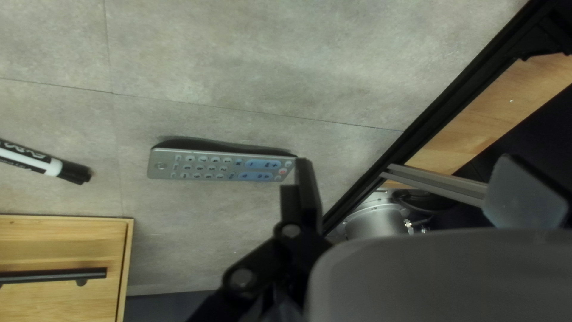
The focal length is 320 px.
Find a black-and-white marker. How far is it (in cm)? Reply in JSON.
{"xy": [21, 156], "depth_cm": 28.4}
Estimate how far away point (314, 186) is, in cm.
12.8
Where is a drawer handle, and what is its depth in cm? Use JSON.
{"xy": [78, 274], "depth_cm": 34.6}
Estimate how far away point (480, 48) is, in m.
0.284
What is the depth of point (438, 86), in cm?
31.5
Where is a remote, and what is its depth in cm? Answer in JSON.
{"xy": [185, 159], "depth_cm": 30.3}
